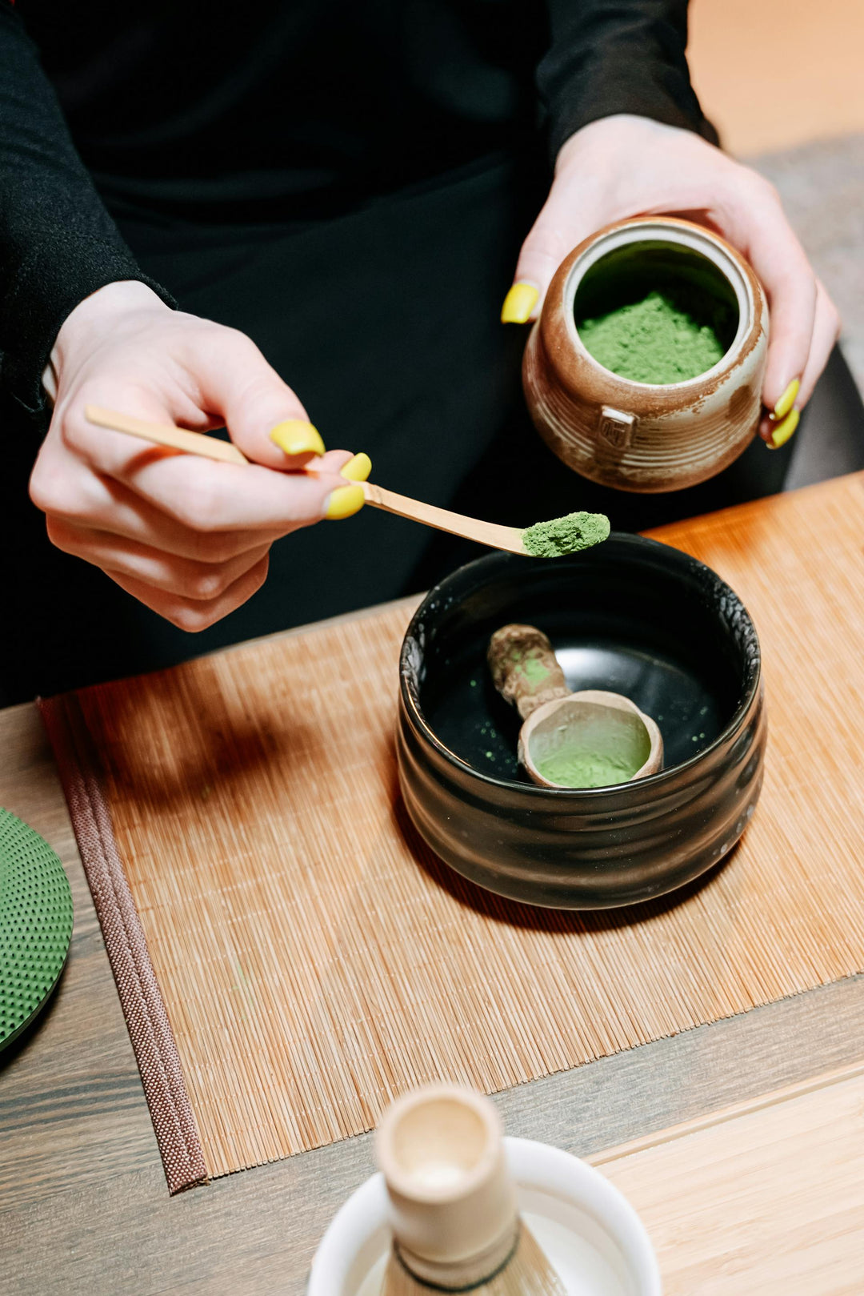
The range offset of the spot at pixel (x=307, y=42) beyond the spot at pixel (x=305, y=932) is 0.190 metres.
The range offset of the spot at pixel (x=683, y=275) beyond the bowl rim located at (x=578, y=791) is 0.100 metres.
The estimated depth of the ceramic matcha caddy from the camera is 0.504 metres.
